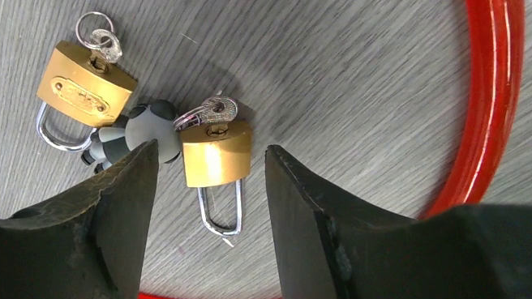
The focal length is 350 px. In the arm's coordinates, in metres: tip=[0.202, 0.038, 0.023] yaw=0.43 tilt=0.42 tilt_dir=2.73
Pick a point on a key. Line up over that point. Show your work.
Key: pixel (216, 110)
Where the gripper would land: (209, 150)
Gap right in the image ≈ 0.001 m
Gap up in the image ≈ 0.016 m
Image right, in the arm's axes = (cos(yaw), sin(yaw)) = (cos(0.43), sin(0.43)) = (0.909, 0.417)
Image up, in the arm's axes = (-sin(yaw), cos(yaw)) = (-0.417, 0.909)
Move = gap right × image right + gap up × image up = 0.001 × (0.909, 0.417) + 0.016 × (-0.417, 0.909) = (-0.006, 0.015) m
New position = tip + move = (0.202, 0.038) + (-0.006, 0.015) = (0.196, 0.053) m
Length of the move = √((-0.006)² + 0.015²) = 0.016 m
Lined up to begin with (within 0.02 m)? 0.016 < 0.02, so yes
